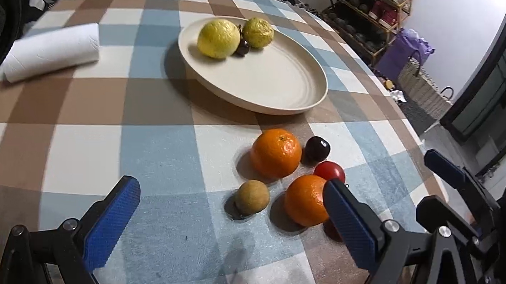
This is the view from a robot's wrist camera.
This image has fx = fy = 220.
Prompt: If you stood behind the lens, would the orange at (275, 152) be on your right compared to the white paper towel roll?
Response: yes

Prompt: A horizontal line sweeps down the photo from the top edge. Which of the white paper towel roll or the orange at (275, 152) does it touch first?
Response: the white paper towel roll

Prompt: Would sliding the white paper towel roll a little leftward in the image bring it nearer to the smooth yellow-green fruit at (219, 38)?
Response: no

